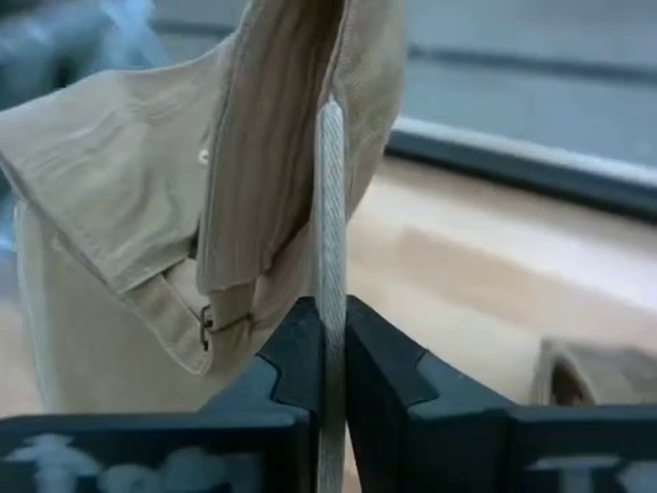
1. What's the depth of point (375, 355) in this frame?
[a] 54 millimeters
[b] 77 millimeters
[b]
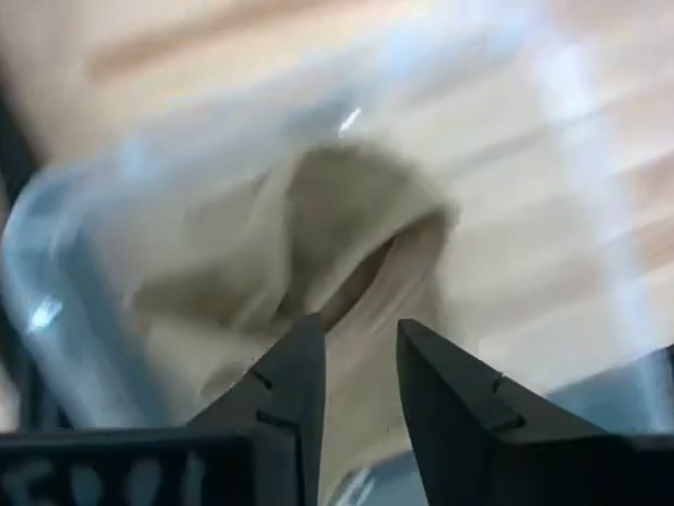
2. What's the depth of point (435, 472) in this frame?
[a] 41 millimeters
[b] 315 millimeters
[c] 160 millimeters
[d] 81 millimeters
[d]
